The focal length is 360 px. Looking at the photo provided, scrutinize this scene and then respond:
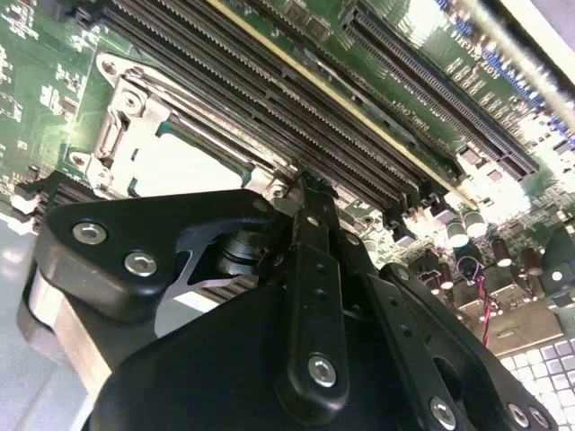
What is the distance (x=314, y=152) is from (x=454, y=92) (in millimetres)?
55

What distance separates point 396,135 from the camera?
0.135 metres

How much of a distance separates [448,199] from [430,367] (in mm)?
78

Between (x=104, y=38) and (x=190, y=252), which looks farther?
(x=104, y=38)

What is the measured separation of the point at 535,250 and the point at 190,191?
0.163 meters

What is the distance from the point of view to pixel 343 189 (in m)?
0.160

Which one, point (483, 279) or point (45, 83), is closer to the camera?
point (45, 83)

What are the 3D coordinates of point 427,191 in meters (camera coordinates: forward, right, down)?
(0.141, 0.056, -0.009)

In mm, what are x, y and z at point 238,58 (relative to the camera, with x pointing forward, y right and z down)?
(122, -16, -54)

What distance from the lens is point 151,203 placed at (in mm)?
88

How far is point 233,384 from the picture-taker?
60 mm

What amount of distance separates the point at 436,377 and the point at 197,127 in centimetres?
11.8

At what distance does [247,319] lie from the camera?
0.242ft

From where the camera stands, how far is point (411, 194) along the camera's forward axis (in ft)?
0.488

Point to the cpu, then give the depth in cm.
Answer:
(180, 166), 15.2 cm

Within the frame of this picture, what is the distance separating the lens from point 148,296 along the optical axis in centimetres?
6.7

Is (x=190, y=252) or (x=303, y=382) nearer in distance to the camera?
(x=303, y=382)

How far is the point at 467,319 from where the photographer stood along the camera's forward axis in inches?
7.24
